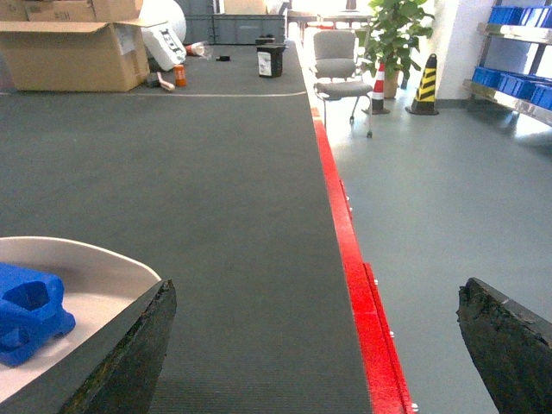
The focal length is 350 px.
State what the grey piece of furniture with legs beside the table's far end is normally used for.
Sitting on

How far from the dark mat near 173,172 is the red strip near 349,250 (centimetres)?
Roughly 45.0 cm

How far does the dark mat near 173,172 lie from the point of view of this shot (centimetres)?
Roughly 77.2 cm

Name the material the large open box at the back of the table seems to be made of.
Brown cardboard

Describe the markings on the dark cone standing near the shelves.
It has yellow and black stripes.

How far away does point 336,364 sit from the point where this was shot (centimetres)?
Roughly 35.6 cm

